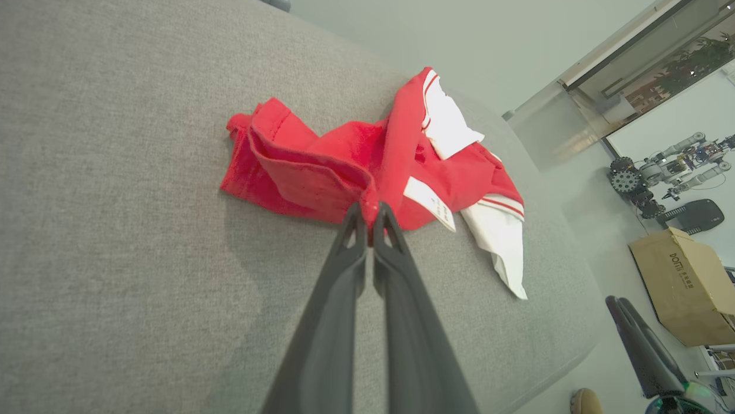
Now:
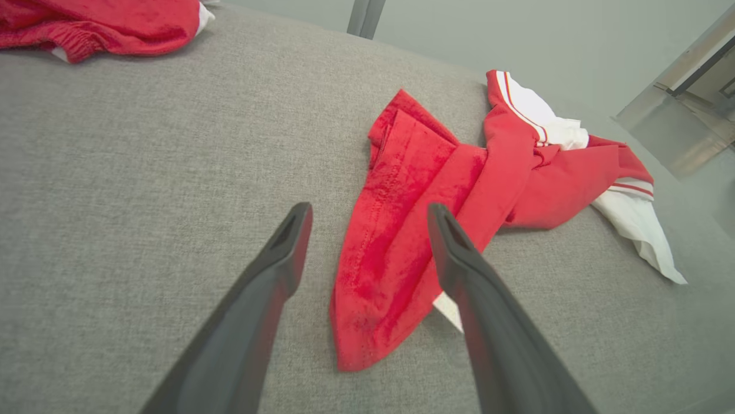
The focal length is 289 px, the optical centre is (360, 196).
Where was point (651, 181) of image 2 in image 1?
[517, 199]
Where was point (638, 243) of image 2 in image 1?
[494, 256]
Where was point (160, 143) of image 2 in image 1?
out of view
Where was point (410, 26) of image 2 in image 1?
out of view
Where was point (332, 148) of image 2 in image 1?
[168, 170]
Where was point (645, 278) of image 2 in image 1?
[495, 293]
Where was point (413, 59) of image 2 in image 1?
[311, 41]
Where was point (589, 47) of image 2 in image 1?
[500, 43]
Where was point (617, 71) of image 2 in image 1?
[520, 69]
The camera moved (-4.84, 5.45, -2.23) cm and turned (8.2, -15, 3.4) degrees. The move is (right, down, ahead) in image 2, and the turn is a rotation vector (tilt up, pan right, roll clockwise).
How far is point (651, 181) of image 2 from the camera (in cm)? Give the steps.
Same point in image 1: (517, 199)
Lens distortion: too large to triangulate
Depth ≈ 32.3 cm
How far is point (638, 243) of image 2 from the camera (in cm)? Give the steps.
Same point in image 1: (494, 256)
Lens distortion: too large to triangulate
Depth ≈ 27.7 cm
